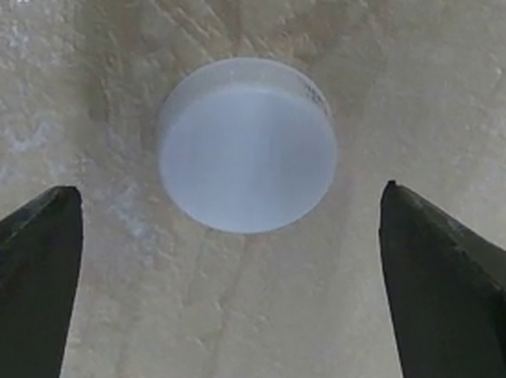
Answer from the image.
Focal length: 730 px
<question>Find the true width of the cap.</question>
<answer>My estimate is 3.8 centimeters.</answer>
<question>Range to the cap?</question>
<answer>Roughly 15.6 centimeters.</answer>
